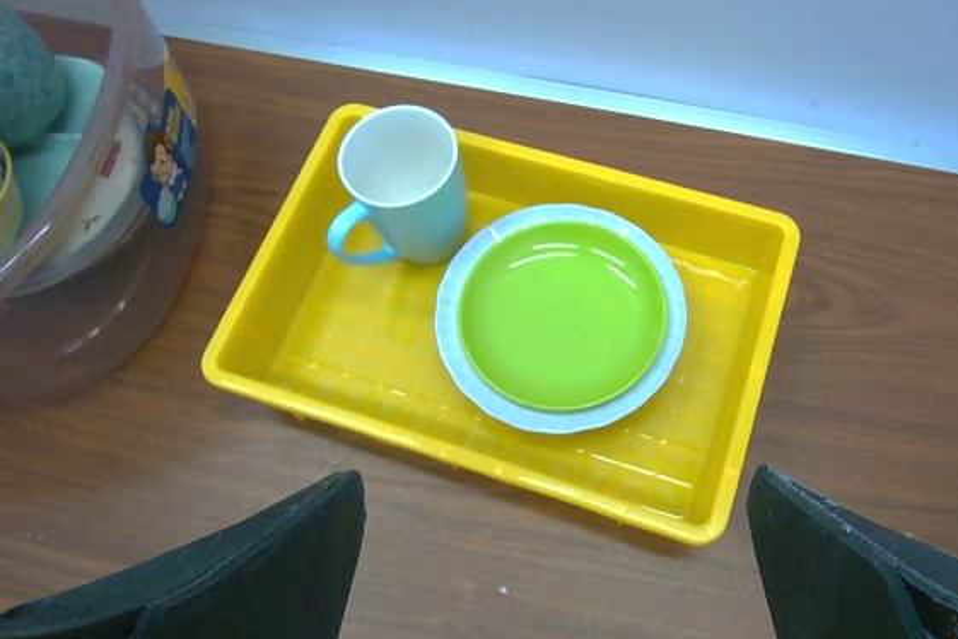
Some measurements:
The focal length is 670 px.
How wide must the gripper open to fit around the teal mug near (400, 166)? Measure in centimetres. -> 8.1
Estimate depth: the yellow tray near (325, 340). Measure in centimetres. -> 52.9
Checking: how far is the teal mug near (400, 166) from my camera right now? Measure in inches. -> 18.6
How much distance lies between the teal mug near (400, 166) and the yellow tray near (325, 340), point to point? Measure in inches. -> 5.9
